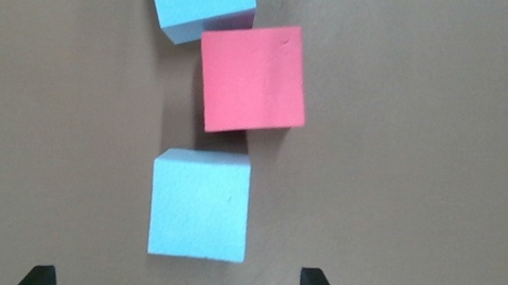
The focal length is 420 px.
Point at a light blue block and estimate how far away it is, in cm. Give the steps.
Location: (199, 204)
Endpoints: (152, 201), (247, 208)
Span in pixels = √((247 − 152)² + (208 − 201)²) = 95 px
Real span ≈ 5.8 cm
Distance from the camera = focal length × real span / span in pixels = 420 × 5.8 / 95 = 25.6 cm
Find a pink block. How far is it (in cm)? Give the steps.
Location: (251, 65)
Endpoints: (251, 28), (255, 129)
Span in pixels = √((255 − 251)² + (129 − 28)²) = 101 px
Real span ≈ 6.0 cm
Distance from the camera = focal length × real span / span in pixels = 420 × 6.0 / 101 = 25.0 cm
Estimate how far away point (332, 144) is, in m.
0.304
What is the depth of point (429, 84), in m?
0.296
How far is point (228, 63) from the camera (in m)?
0.248
